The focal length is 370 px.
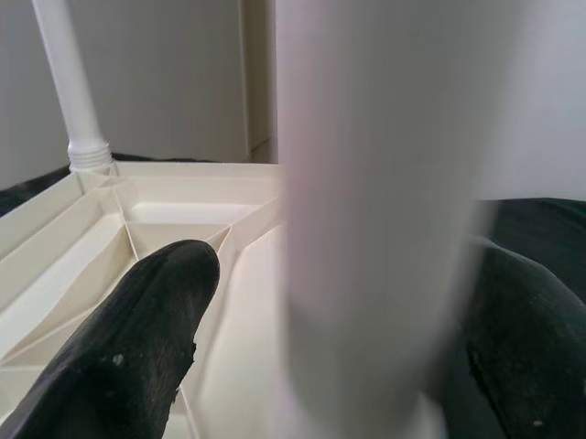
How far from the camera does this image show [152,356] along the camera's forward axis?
0.065 m

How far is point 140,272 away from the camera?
73mm

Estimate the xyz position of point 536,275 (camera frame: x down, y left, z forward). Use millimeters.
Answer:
(11, -43, 65)

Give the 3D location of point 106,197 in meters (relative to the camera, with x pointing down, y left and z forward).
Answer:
(-0.020, 0.223, 0.439)

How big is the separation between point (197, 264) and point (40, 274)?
0.979ft

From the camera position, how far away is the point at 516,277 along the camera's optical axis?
0.223 ft

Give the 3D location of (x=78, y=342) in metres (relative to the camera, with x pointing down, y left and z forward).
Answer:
(0.021, 0.034, 0.059)

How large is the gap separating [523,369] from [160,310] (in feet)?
0.221

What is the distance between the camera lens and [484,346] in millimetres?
72

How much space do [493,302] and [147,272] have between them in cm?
6.9

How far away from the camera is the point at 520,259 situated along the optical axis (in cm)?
7.0

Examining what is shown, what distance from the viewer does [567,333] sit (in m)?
0.060

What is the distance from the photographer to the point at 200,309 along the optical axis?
86 mm

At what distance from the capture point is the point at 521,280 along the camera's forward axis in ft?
0.220

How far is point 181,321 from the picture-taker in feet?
0.245

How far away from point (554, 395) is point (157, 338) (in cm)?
6.7
